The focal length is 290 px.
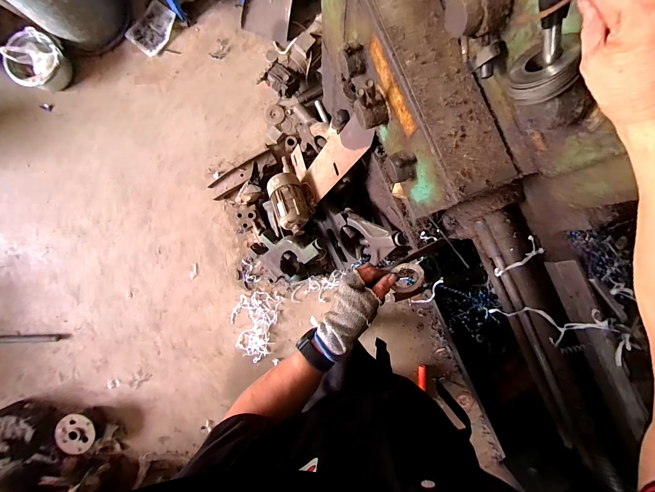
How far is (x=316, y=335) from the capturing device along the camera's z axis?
45.2 cm

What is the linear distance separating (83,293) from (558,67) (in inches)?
74.43

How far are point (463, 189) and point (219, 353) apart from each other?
4.371ft

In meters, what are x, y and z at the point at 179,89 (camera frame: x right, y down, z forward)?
(-0.747, -0.788, 1.442)

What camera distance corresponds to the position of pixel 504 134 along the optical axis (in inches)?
20.26

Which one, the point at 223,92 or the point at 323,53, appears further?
the point at 223,92

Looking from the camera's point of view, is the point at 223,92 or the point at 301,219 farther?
the point at 223,92

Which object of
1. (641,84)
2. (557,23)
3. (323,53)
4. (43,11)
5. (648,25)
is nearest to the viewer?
(648,25)

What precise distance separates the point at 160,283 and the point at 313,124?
1.043 metres

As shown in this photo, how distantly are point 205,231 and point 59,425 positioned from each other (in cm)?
102.0

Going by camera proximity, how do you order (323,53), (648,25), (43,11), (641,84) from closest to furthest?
(648,25) < (641,84) < (323,53) < (43,11)

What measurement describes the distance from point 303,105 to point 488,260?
112.6 centimetres

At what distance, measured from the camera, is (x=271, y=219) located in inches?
50.63

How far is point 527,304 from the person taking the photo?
63.8 cm

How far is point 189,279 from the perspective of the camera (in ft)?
4.589

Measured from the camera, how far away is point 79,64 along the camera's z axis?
144.4 centimetres

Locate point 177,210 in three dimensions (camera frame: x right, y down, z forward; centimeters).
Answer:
(-73.5, -17.3, 140.4)

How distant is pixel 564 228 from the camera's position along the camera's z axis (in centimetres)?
54.6

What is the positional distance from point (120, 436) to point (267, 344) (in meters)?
0.812

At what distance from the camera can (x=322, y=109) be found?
1.370 meters

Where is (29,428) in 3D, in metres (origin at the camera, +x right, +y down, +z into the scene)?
(-1.329, 0.815, 1.280)

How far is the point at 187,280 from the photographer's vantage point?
140.1 centimetres

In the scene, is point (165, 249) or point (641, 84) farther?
point (165, 249)
